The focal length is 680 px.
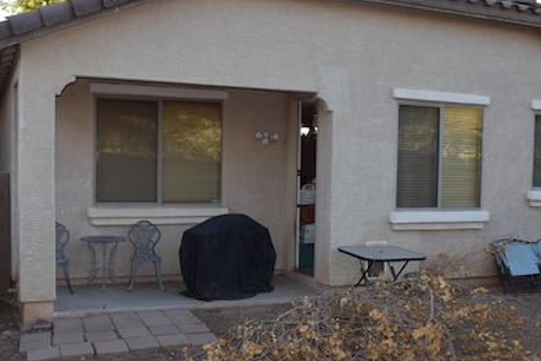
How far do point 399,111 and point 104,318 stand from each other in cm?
452

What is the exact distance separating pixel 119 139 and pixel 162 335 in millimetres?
3283

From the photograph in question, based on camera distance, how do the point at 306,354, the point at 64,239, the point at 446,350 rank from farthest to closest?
the point at 64,239, the point at 446,350, the point at 306,354

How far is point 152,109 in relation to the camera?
923 centimetres

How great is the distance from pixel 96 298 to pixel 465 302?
4354 mm

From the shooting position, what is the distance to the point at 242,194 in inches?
382

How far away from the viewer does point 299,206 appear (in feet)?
32.4

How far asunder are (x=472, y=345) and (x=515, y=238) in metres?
4.43

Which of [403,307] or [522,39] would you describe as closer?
[403,307]

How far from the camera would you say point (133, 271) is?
8508mm

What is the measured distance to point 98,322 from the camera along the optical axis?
7.13m

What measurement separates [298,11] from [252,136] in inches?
86.0

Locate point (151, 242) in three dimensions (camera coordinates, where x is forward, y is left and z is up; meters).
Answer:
(8.84, 1.54, -0.81)

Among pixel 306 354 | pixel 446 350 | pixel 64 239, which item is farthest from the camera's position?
pixel 64 239

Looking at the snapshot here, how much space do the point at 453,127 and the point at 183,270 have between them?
4.15 meters

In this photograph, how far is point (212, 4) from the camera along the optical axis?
7.67 m

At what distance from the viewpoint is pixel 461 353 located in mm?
5770

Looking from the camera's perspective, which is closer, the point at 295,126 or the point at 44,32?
the point at 44,32

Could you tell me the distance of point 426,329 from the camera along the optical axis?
4.64 metres

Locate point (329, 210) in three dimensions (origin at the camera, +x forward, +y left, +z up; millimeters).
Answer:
(8445, -744, -381)

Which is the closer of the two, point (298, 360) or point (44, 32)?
point (298, 360)

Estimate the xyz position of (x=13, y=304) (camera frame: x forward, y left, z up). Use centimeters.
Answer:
(826, 312, -151)

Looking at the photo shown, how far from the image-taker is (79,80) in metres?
8.82
